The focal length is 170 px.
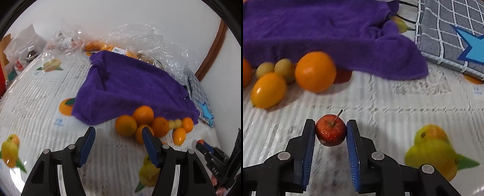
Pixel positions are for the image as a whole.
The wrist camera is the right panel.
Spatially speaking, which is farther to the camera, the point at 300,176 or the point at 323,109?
the point at 323,109

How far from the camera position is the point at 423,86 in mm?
189

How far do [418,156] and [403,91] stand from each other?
0.247ft

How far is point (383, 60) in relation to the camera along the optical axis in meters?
0.181

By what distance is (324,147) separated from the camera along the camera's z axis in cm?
13.5

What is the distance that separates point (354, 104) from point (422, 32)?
0.158 m

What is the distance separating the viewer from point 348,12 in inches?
11.55

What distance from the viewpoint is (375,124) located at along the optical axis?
0.154 metres

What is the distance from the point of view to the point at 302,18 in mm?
272

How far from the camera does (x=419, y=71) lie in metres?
0.195

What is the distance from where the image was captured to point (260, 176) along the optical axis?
55mm

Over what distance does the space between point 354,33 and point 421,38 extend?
0.339ft

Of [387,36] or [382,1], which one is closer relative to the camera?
[387,36]

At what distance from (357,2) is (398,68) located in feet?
0.642

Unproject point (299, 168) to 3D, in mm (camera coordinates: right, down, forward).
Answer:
(-28, 34, 68)

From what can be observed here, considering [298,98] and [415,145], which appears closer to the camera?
[415,145]

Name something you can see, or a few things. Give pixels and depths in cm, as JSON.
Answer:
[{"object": "small red fruit", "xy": [331, 132], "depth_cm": 10.8}, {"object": "checked bag", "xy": [462, 28], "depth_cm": 25.9}]

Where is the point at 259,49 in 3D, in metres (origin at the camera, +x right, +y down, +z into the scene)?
(-0.129, -0.059, 0.170)
